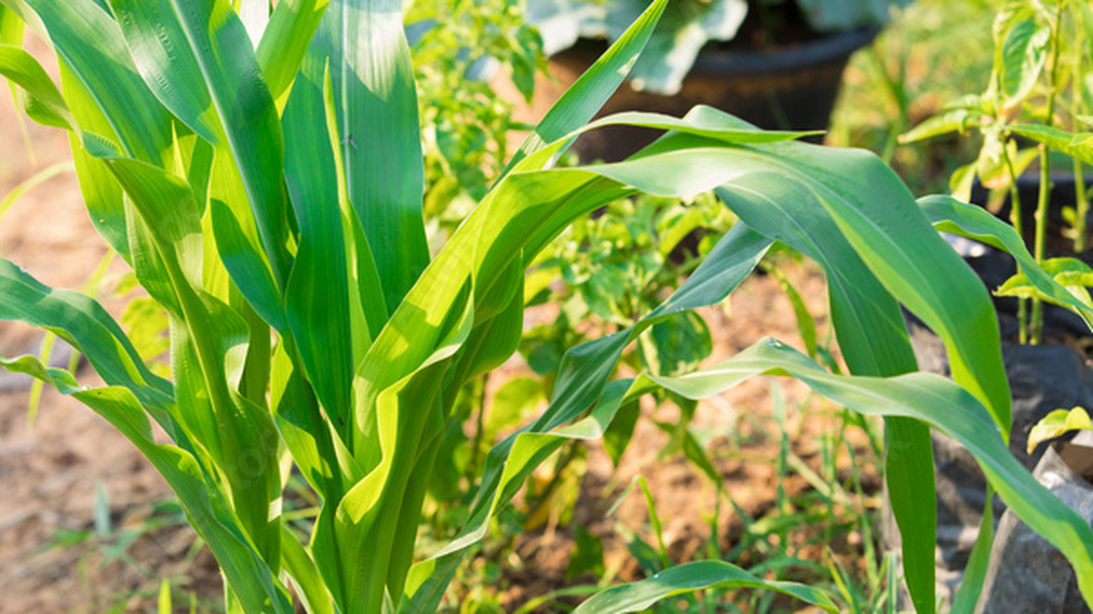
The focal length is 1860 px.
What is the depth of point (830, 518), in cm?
137.5
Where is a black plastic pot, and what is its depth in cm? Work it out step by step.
Location: (730, 88)
Edge pixels: (578, 135), (872, 40)
Span in pixels = sqrt((872 - 578)**2 + (135 - 40)**2) = 309 px
Real span ~ 27.8 cm
Distance from the camera = focal length * real span / span in pixels = 1860 * 27.8 / 309 = 167.3 cm
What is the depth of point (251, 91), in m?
0.978
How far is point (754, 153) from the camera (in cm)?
88.4
